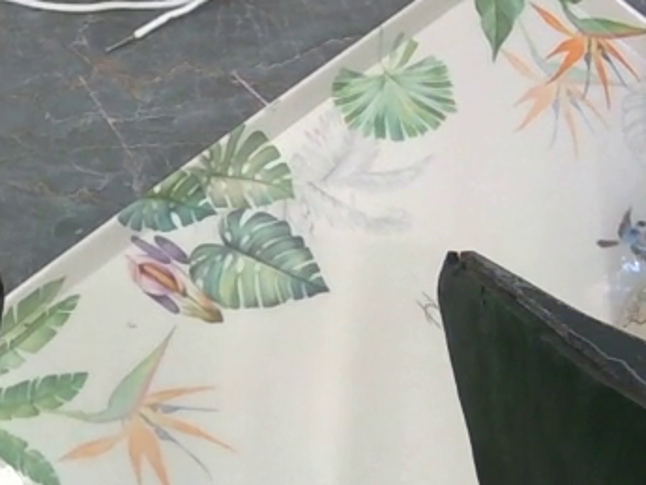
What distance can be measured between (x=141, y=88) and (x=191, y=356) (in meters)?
0.159

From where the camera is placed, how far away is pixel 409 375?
40.1 centimetres

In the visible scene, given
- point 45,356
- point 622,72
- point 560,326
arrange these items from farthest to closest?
point 622,72 → point 45,356 → point 560,326

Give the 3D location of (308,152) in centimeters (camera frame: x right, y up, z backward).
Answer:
(-0.9, 4.9, -44.1)

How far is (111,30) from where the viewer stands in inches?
18.22

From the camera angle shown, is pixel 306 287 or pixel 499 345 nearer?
pixel 499 345

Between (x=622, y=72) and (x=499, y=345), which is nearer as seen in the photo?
(x=499, y=345)

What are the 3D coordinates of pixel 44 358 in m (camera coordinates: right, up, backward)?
(-0.135, -0.056, -0.385)

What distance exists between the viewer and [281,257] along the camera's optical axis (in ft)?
1.365

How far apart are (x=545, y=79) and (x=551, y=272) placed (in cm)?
11.9

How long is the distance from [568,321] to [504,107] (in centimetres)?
37.3

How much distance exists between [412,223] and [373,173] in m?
0.035

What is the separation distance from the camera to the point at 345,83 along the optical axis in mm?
460

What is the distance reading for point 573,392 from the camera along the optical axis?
0.099 meters

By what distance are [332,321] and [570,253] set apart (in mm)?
130

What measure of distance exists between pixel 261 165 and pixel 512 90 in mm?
152

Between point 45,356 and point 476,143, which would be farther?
point 476,143

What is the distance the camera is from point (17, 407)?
37.6 cm

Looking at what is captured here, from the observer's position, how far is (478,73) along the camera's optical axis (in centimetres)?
47.3

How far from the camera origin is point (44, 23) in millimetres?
460

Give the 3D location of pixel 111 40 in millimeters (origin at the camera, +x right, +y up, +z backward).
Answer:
(-125, 120, -461)

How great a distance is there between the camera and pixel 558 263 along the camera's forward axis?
1.421ft

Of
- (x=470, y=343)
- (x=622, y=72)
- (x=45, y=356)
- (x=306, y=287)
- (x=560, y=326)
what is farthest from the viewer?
(x=622, y=72)
